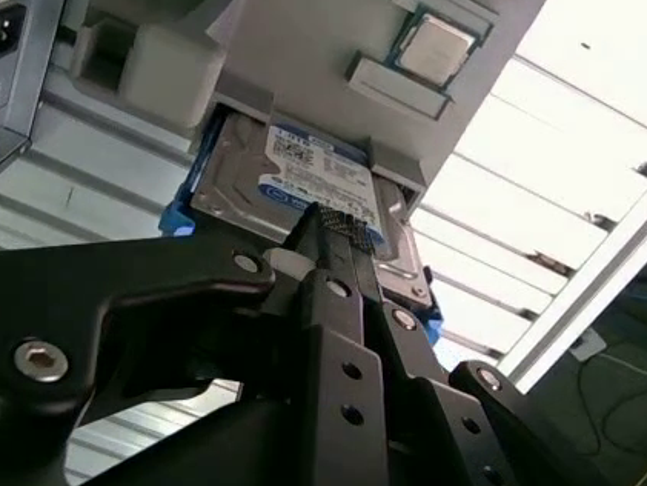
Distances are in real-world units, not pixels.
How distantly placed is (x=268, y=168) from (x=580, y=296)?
0.261 m

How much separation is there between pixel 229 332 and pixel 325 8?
0.854 ft

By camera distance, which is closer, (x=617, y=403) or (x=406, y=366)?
(x=406, y=366)

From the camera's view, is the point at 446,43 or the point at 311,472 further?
the point at 446,43

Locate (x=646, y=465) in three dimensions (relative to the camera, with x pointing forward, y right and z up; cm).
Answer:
(167.7, 88.6, -61.1)

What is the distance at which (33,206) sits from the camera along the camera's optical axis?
392 millimetres

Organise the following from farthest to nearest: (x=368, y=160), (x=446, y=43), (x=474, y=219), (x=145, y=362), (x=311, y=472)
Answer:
(x=474, y=219) → (x=368, y=160) → (x=446, y=43) → (x=145, y=362) → (x=311, y=472)

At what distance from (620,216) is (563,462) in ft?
1.096

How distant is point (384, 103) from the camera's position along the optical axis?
1.151 ft

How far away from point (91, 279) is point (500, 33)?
0.983 feet

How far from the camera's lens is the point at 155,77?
0.676 ft

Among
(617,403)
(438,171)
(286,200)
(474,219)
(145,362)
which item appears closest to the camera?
(145,362)

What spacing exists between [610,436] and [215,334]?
1772mm

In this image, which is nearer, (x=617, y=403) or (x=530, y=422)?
(x=530, y=422)

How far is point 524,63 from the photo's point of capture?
35.1cm

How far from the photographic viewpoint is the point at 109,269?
0.091 m

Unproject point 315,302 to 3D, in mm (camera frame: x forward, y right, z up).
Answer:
(114, -2, -11)

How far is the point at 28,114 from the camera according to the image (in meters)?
0.351

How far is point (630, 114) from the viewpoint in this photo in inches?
14.43

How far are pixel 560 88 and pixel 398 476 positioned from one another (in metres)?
0.322

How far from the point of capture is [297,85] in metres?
0.346

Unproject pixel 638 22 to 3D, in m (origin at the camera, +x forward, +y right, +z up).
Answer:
(0.342, 0.169, 0.118)

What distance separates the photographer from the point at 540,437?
0.346 ft
